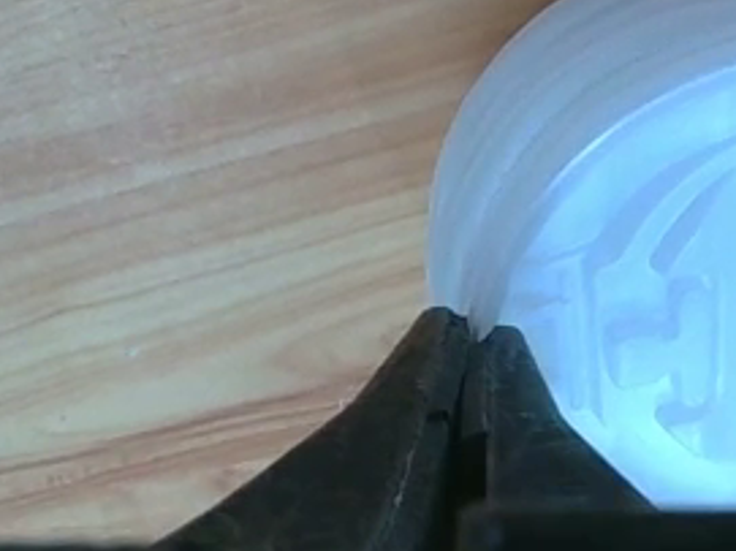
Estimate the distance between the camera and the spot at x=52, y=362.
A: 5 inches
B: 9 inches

B

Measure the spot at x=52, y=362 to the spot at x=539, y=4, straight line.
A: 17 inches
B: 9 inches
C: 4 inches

C

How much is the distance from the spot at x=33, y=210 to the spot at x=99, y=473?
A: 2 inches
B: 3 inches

A

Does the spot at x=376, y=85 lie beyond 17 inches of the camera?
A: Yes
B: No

B

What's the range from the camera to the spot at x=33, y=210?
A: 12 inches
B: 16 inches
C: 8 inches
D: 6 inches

C

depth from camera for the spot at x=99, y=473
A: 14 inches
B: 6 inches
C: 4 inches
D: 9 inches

D

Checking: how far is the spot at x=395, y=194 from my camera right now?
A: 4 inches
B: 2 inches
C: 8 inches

C

